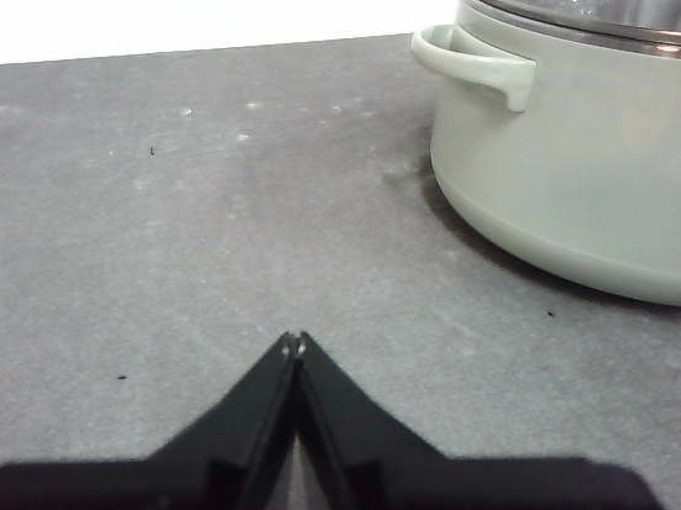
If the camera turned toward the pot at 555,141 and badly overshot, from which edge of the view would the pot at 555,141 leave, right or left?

Left

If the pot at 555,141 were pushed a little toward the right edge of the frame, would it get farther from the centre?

Yes

